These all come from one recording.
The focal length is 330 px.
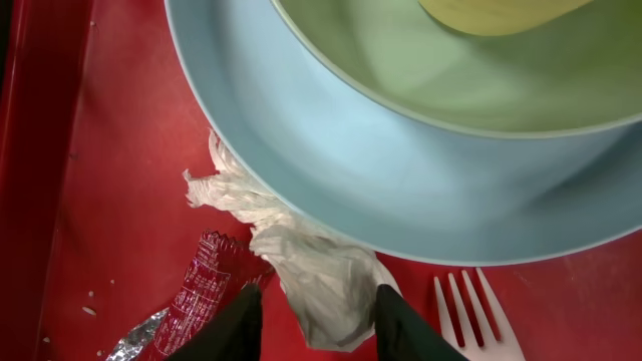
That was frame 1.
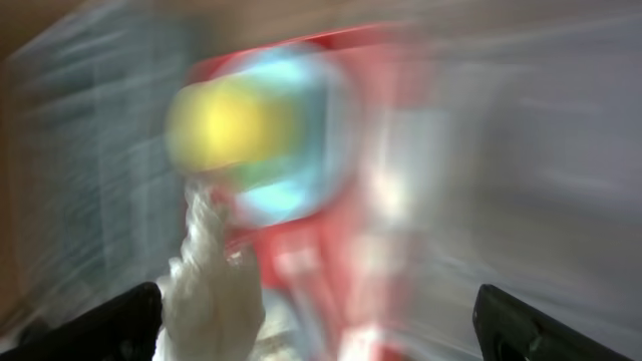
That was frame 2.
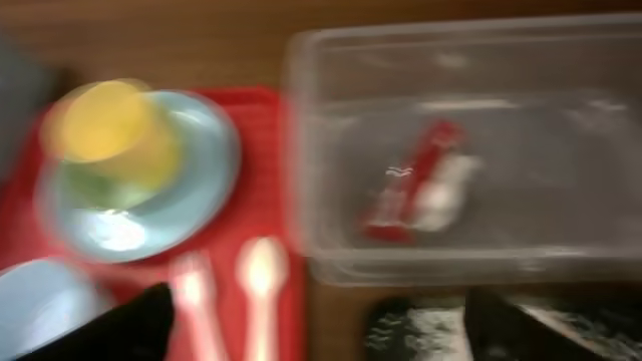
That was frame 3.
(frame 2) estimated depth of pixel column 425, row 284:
10.0 inches
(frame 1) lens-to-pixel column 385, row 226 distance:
4.3 inches
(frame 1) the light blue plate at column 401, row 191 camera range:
4.5 inches
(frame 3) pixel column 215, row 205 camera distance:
12.1 inches
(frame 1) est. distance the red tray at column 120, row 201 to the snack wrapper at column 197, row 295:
2.1 inches
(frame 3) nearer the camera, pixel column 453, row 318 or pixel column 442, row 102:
pixel column 453, row 318
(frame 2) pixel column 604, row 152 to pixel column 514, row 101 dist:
2.3 inches
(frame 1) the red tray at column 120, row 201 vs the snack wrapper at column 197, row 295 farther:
the red tray
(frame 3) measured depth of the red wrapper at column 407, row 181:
10.9 inches
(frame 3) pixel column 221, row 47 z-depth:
16.2 inches
